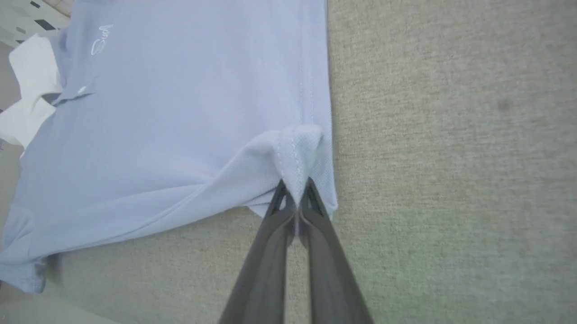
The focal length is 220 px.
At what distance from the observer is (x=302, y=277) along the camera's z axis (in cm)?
12.2

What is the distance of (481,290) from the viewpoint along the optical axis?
0.095 metres

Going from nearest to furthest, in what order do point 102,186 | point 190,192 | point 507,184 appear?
point 507,184 → point 190,192 → point 102,186

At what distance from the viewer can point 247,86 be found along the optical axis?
15.9 cm

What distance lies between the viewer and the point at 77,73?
27.1cm

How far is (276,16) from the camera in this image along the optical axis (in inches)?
6.40

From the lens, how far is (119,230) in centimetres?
18.3

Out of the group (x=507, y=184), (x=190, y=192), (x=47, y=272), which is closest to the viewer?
(x=507, y=184)

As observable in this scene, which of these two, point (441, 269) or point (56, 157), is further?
point (56, 157)

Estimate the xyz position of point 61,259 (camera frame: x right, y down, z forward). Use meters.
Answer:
(-0.255, 0.112, 0.236)

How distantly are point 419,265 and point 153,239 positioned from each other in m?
0.186

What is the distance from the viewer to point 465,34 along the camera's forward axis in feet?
0.381

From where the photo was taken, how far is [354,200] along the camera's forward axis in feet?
0.398

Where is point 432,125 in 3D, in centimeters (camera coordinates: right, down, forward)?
(7.4, -1.8, 11.3)

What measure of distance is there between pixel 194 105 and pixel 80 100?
192 mm

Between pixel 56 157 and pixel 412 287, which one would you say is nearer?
pixel 412 287

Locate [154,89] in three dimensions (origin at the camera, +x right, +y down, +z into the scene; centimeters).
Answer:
(-12.3, -6.5, 20.2)

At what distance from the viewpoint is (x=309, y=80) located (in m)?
0.140

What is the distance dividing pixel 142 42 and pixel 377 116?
24.4cm

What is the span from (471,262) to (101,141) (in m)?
0.305

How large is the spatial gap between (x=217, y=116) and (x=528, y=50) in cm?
18.5

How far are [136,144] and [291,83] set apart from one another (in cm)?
15.1

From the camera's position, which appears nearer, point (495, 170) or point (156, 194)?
point (495, 170)
